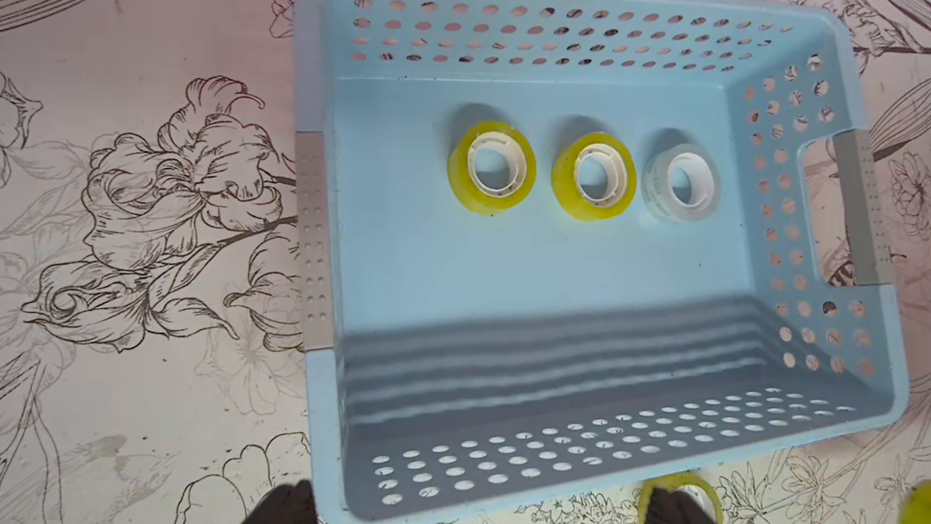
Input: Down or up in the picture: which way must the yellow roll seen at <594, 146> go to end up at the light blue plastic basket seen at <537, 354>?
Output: Down
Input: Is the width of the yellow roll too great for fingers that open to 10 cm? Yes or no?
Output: No
